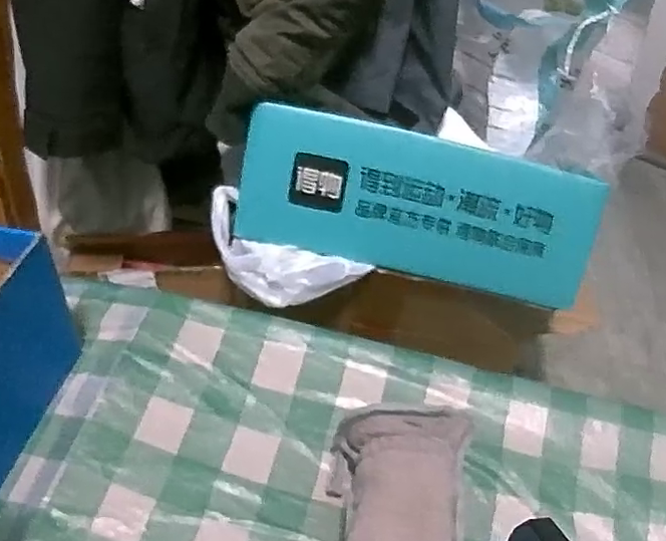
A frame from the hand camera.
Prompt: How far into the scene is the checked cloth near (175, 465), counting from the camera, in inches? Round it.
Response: 14

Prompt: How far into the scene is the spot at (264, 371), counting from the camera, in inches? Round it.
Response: 17

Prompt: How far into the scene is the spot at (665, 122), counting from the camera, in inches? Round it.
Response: 59

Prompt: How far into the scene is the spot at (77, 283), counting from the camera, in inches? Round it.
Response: 18

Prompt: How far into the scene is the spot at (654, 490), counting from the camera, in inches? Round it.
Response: 15

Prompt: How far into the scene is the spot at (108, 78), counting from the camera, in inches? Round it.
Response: 24

